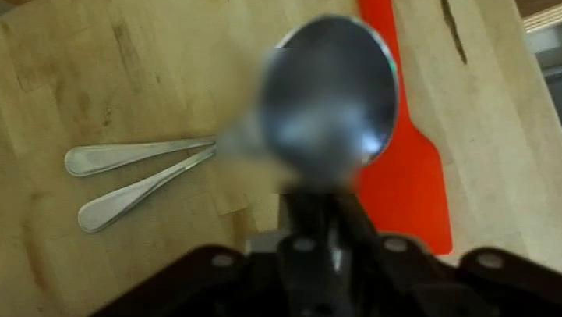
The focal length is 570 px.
Prompt: Say the depth of pixel x=146, y=87.
Response: 41.6 centimetres

Prompt: So how far away from us is pixel x=21, y=89 in this picture?
Response: 42.6 centimetres

Prompt: Give the range difference of pixel x=125, y=133 relative to pixel x=338, y=172.
Response: 25.0 centimetres

Prompt: What is the distance between the camera and pixel x=496, y=144?
Response: 39.1 centimetres

Prompt: How far off is pixel x=45, y=291 from whoever took this picture?
Response: 43.0 centimetres

Prompt: depth from camera for pixel x=518, y=183
Response: 39.0 centimetres

Prompt: How far does pixel x=21, y=89 sit from pixel x=338, y=172?
Response: 34.3 centimetres

